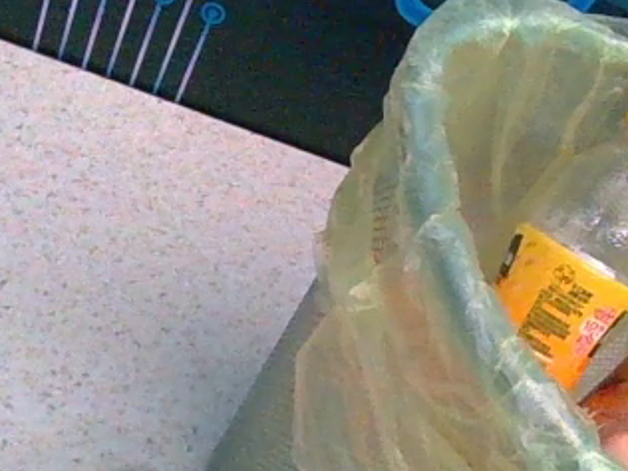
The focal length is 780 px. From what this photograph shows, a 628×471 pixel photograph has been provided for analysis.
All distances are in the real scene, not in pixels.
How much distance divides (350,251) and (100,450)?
0.252 metres

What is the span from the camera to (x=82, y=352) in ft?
1.473

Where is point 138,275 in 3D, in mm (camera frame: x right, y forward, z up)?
(-110, 498, -25)

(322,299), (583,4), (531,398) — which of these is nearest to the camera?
(531,398)

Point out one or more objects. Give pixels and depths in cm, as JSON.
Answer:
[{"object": "orange-label bottle", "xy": [577, 285], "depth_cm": 32.6}]

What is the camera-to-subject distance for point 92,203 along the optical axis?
51.7 cm

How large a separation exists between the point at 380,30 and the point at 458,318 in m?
0.422

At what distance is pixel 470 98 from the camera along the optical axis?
1.009ft

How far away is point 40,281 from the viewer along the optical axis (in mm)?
466

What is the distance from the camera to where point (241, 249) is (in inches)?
21.51

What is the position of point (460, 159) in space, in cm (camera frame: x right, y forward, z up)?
(6.8, 35.5, 3.5)

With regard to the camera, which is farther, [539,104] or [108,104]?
[108,104]

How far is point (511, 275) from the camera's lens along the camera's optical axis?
34.8cm

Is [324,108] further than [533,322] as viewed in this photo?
Yes

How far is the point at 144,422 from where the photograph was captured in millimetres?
438

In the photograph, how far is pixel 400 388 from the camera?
202 mm

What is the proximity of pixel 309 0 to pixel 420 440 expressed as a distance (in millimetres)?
415

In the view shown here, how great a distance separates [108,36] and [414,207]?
1.450ft
